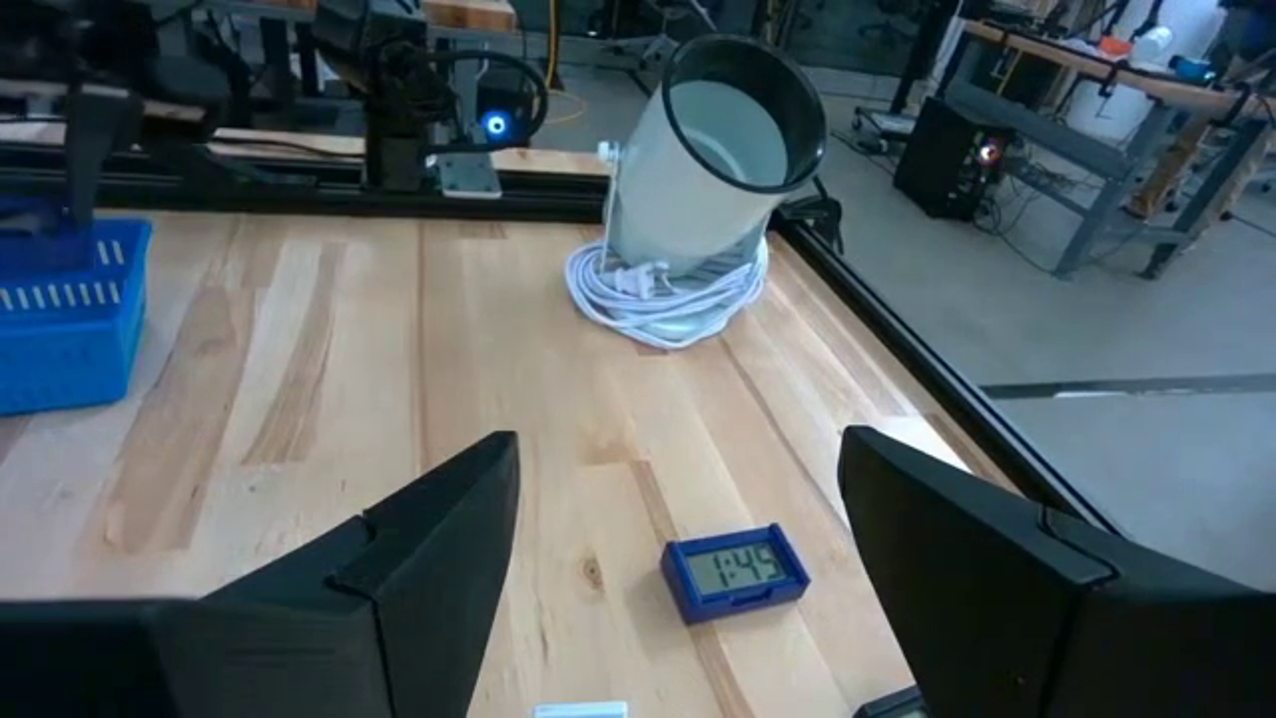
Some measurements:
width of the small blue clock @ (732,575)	35 millimeters
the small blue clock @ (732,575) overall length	63 millimeters
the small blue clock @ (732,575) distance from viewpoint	302 millimeters
